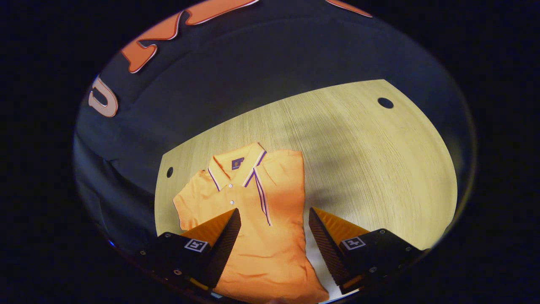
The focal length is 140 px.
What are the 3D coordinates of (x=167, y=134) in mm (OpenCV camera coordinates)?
(-421, -99, 426)

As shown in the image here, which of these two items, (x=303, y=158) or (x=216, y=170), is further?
(x=216, y=170)

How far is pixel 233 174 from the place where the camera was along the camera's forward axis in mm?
321

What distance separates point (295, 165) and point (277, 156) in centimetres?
4.9

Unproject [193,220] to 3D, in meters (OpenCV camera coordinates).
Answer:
(-0.213, 0.205, 0.288)

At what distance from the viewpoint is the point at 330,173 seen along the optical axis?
0.244m

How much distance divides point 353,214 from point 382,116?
0.945 feet

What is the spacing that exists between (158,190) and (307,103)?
70.8 cm

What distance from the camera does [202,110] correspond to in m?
0.369

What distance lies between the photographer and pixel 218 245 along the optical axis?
0.233 ft

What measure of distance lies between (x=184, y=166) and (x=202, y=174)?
135mm

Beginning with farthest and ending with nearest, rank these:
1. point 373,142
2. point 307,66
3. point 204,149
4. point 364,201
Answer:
point 204,149 → point 307,66 → point 373,142 → point 364,201

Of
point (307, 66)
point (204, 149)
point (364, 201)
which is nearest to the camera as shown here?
point (364, 201)

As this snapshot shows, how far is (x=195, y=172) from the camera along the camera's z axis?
15.00 inches

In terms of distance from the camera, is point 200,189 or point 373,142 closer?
point 373,142

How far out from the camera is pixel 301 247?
0.615 ft

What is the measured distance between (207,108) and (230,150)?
0.568ft

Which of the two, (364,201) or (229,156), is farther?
(229,156)

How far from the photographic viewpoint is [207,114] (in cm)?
39.1

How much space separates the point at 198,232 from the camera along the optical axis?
8.3 cm

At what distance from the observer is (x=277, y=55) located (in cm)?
22.9

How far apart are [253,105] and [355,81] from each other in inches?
14.79

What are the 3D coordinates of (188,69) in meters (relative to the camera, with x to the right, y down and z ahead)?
(-0.193, -0.229, 0.207)
